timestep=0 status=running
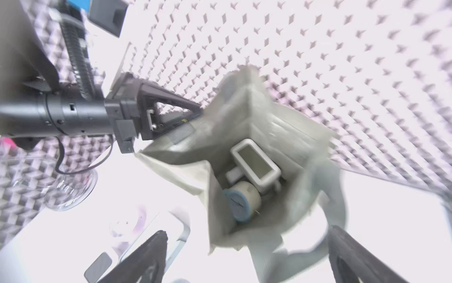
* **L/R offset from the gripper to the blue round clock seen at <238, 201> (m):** right 0.018
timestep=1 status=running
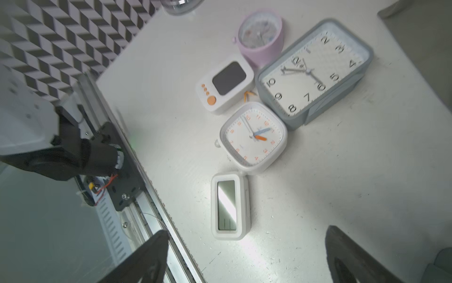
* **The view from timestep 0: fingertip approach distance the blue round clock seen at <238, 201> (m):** 0.209
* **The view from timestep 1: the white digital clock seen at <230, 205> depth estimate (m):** 0.234
